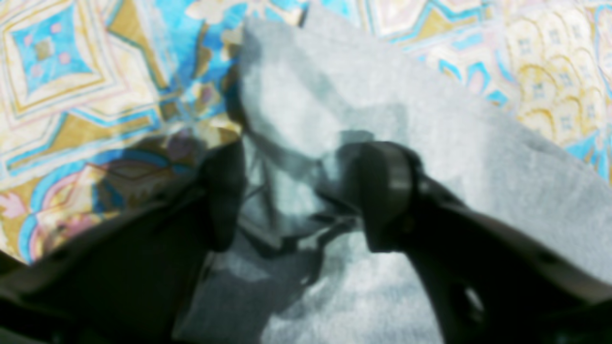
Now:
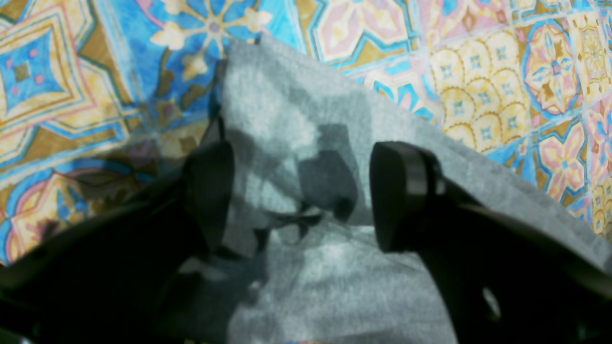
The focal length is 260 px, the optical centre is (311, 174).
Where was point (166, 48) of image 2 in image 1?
[203, 21]
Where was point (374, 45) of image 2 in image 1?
[440, 14]
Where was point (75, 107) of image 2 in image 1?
[107, 92]
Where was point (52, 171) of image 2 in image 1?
[85, 162]
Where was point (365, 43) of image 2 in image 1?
[430, 11]
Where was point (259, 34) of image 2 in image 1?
[306, 4]
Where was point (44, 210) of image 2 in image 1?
[77, 205]
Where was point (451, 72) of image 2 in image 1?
[529, 47]
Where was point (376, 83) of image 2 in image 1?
[440, 61]
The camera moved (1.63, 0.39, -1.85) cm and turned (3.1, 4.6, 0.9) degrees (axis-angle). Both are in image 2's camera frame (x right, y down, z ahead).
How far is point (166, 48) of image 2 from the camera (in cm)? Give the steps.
In image 1: (203, 21)
Lens distortion: small
With the camera's turn undone = (203, 21) rotated by (-3.1, -4.6, -0.9) degrees = (179, 36)
Shift in x = 179 − 166 = 13 px
Pixels from centre = 179 − 311 = -132 px
Depth = (focal length × move right − pixels from centre × move ahead) / shift = (260 × 1.63 − (-132) × (-1.85)) / 13 = (423.8 − 244.2) / 13 = 179.6 / 13 = 13.8 cm
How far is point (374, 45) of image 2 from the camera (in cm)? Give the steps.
In image 1: (440, 14)
Lens distortion: small
With the camera's turn undone = (440, 14) rotated by (-3.1, -4.6, -0.9) degrees = (409, 36)
Shift in x = 409 − 374 = 35 px
Pixels from centre = 409 − 311 = 98 px
Depth = (focal length × move right − pixels from centre × move ahead) / shift = (260 × 1.63 − 98 × (-1.85)) / 35 = (423.8 − (-181.3)) / 35 = 605.1 / 35 = 17.3 cm
